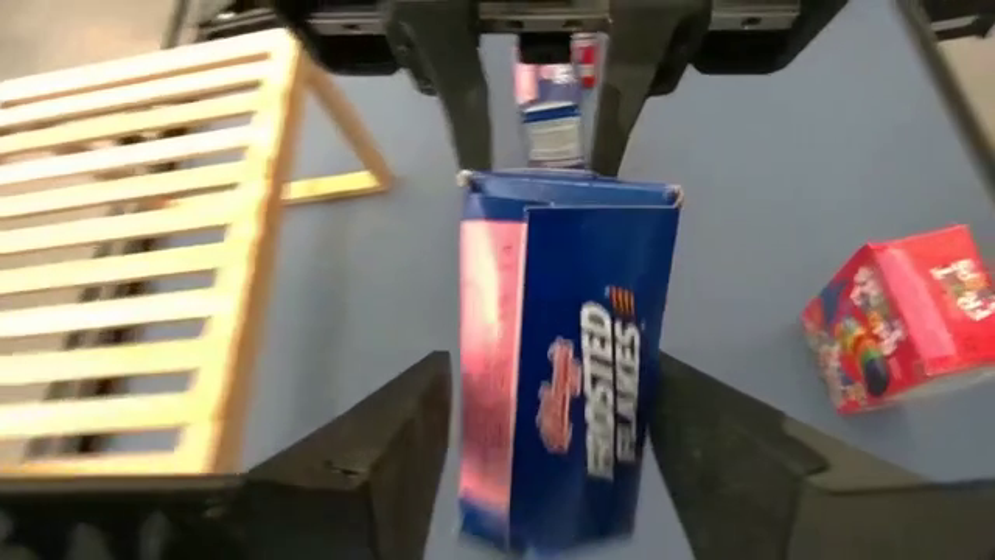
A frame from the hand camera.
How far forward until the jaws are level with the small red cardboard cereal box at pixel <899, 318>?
12.4 cm
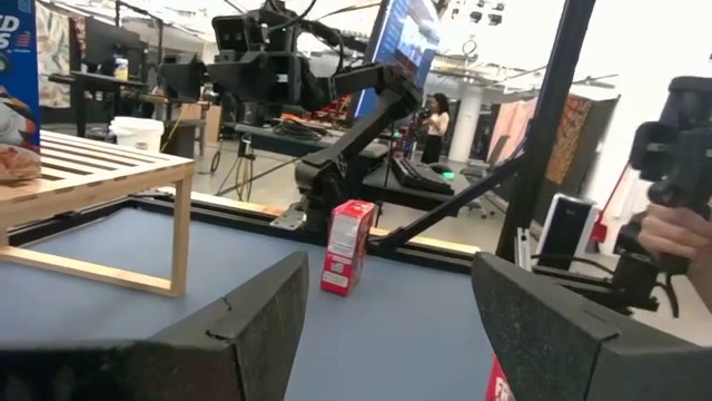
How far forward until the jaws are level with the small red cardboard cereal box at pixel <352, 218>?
35.0 cm
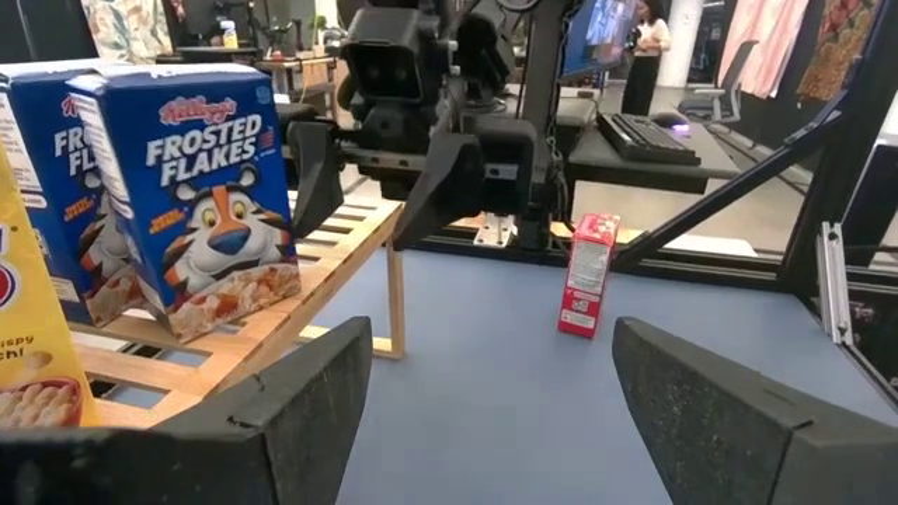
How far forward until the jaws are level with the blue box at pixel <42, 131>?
10.3 cm
